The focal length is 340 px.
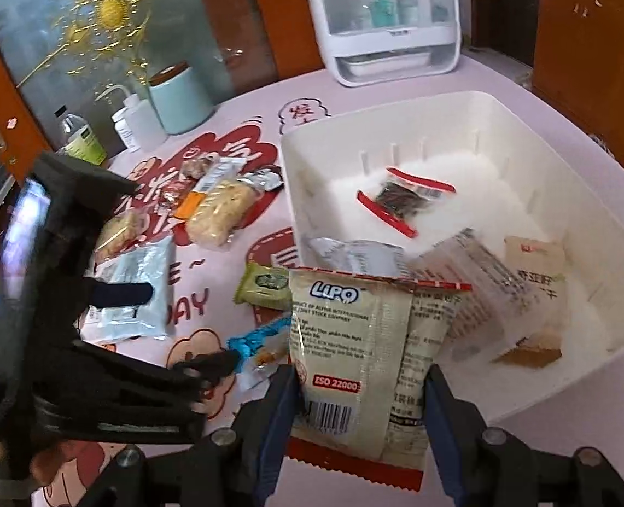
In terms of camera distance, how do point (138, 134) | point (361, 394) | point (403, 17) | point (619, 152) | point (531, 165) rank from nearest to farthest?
point (361, 394) < point (531, 165) < point (403, 17) < point (138, 134) < point (619, 152)

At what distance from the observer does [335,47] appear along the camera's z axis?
0.495 metres

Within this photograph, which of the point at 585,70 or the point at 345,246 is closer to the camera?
the point at 345,246

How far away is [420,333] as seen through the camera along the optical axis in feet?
0.344

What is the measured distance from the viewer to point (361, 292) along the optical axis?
0.112 meters

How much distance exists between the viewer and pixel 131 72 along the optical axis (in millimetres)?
596

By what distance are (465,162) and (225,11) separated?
0.601 metres

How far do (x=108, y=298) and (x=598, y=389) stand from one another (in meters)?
0.384

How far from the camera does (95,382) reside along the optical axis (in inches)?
4.46

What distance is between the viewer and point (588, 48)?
3.545 feet

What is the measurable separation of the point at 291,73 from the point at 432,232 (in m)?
0.576

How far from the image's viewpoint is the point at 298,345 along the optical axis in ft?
0.379

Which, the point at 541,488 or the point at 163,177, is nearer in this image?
the point at 541,488

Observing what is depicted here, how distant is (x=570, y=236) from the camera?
0.778 ft

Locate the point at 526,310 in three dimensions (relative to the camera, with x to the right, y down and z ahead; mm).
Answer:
(154, 39, 202)

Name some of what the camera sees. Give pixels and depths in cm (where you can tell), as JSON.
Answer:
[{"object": "red-edged clear pkt", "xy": [403, 196]}, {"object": "silver pkt", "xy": [350, 252], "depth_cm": 23.0}, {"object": "LiPO packet", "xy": [368, 362], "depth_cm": 10.8}, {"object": "clear printed bag", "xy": [488, 285]}, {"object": "tan pkt", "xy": [537, 258], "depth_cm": 25.2}]

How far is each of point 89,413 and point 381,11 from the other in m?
0.648

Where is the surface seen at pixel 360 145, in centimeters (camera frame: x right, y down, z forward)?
(5.2, -12.3, 36.1)
